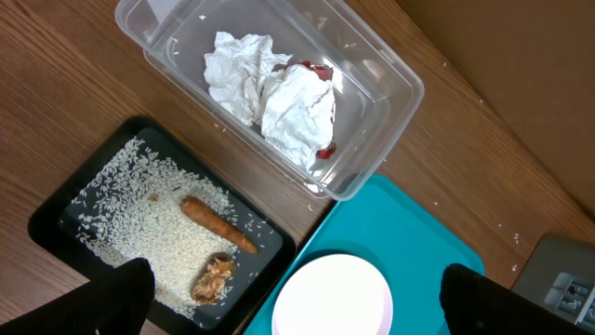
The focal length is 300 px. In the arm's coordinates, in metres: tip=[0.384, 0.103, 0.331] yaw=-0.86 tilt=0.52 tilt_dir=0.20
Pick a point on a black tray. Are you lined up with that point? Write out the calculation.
Black tray: pixel (52, 222)
Spot straight below the gripper: (231, 190)
Offset right in the picture ~ -0.213 m
Offset up in the picture ~ -0.038 m
Picture right, in the arm's axes = (cos(yaw), sin(yaw)) = (cos(-0.86), sin(-0.86)) = (0.652, -0.758)
Picture up, in the arm's axes = (-sin(yaw), cos(yaw)) = (0.758, 0.652)
Move = offset right * picture right + offset up * picture up = -0.213 * (0.652, -0.758) + (-0.038) * (0.758, 0.652) = (-0.168, 0.137) m
Goal = tip + move = (0.384, 0.103) + (-0.168, 0.137) = (0.216, 0.240) m
Distance to move = sqrt((-0.168)**2 + 0.137**2) = 0.217 m
Lined up (within 0.02 m)? 0.217 >= 0.02, so no
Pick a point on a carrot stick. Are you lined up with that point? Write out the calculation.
Carrot stick: pixel (197, 210)
Spot straight below the gripper: (231, 190)
Offset right in the picture ~ -0.044 m
Offset up in the picture ~ -0.024 m
Picture right, in the arm's axes = (cos(yaw), sin(yaw)) = (cos(-0.86), sin(-0.86)) = (0.652, -0.758)
Picture up, in the arm's axes = (-sin(yaw), cos(yaw)) = (0.758, 0.652)
Move = offset right * picture right + offset up * picture up = -0.044 * (0.652, -0.758) + (-0.024) * (0.758, 0.652) = (-0.047, 0.018) m
Goal = tip + move = (0.384, 0.103) + (-0.047, 0.018) = (0.337, 0.121) m
Distance to move = sqrt((-0.047)**2 + 0.018**2) = 0.050 m
Lined up (within 0.02 m)? 0.050 >= 0.02, so no
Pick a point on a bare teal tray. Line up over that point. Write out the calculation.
Bare teal tray: pixel (378, 228)
Spot straight below the gripper: (231, 190)
Offset right in the picture ~ 0.226 m
Offset up in the picture ~ -0.061 m
Picture right, in the arm's axes = (cos(yaw), sin(yaw)) = (cos(-0.86), sin(-0.86)) = (0.652, -0.758)
Picture up, in the arm's axes = (-sin(yaw), cos(yaw)) = (0.758, 0.652)
Move = offset right * picture right + offset up * picture up = 0.226 * (0.652, -0.758) + (-0.061) * (0.758, 0.652) = (0.101, -0.211) m
Goal = tip + move = (0.384, 0.103) + (0.101, -0.211) = (0.485, -0.108) m
Distance to move = sqrt(0.101**2 + (-0.211)**2) = 0.234 m
Already lined up (within 0.02 m)? 0.234 >= 0.02, so no
